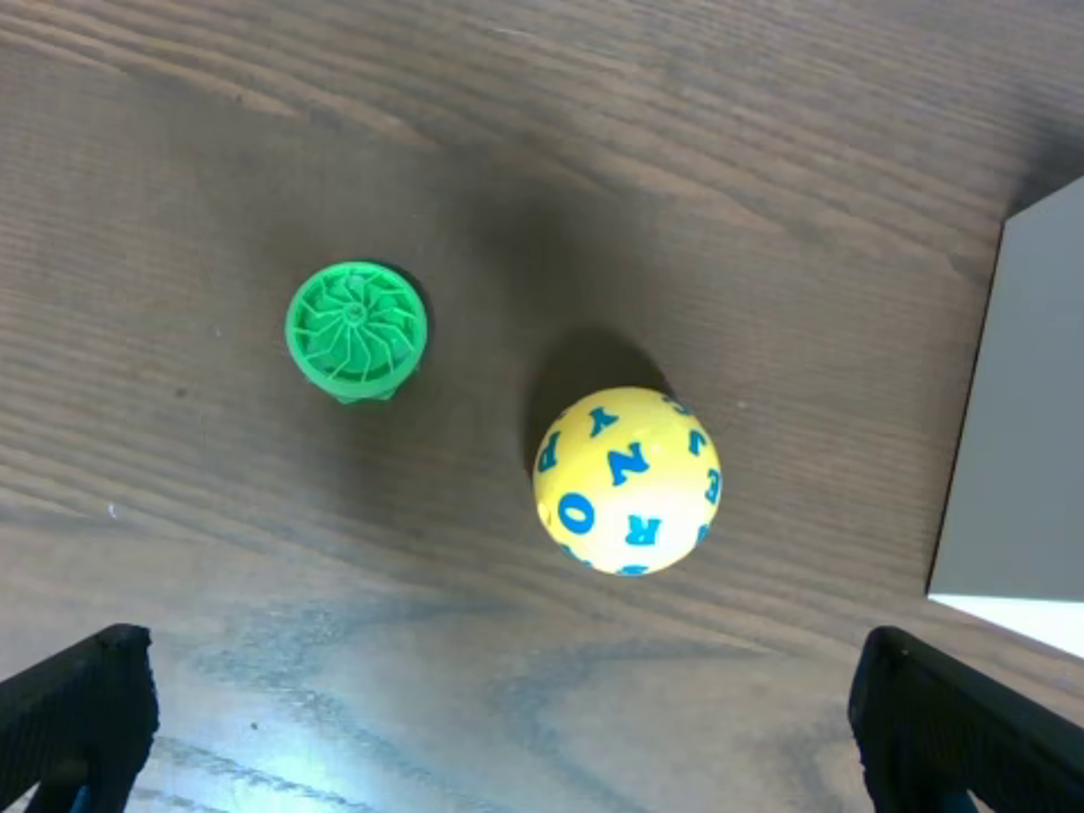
(1) If the yellow ball and the green ribbed disc swapped places, would the yellow ball end up farther right in the picture? Return JSON.
Solution: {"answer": "no"}
(2) Which direction, left or right, would you tug the green ribbed disc to get it farther from the middle of the image? Return JSON.
Solution: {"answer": "left"}
(3) Scanning upward from the bottom edge of the image, which of the green ribbed disc or the yellow ball do you hit last? Return JSON.
Solution: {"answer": "the green ribbed disc"}
